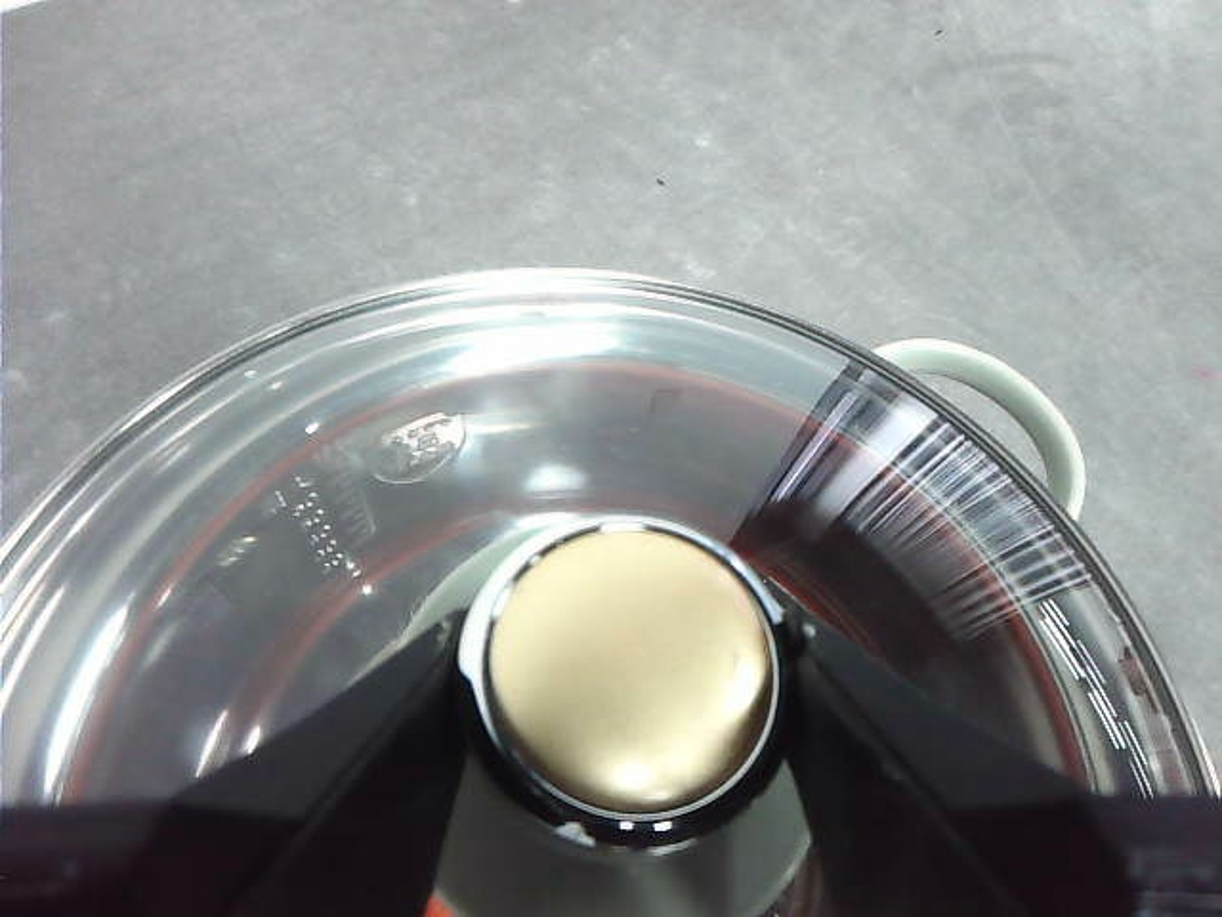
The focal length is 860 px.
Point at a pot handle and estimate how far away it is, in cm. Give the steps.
Pixel: (1012, 392)
Edges: (920, 338), (1085, 477)
Size in the image = √((1085 − 920)² + (477 − 338)²) = 216 px
True size ≈ 5.8 cm
Distance from the camera = focal length × true size ÷ size in the image = 860 × 5.8 ÷ 216 = 23.1 cm
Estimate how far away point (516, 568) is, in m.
0.119
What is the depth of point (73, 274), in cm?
38.3
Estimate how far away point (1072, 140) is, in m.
0.485
